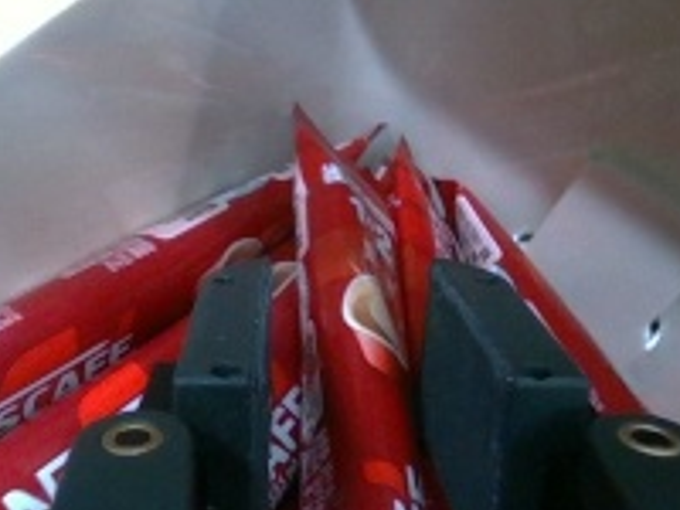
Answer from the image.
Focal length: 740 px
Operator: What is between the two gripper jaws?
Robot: a red packet
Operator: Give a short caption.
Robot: A dark gripper reaches into a grey container of slim red Nescafe packets.
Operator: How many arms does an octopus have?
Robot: eight
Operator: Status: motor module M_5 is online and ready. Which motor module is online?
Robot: M_5
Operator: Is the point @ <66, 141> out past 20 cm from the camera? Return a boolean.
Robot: False
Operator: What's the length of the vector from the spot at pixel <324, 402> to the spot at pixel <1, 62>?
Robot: About 5.4 cm, straight-line.
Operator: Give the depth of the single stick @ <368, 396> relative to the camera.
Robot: It's roughly 8.4 cm from the lens.
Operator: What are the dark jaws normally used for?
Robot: gripping objects
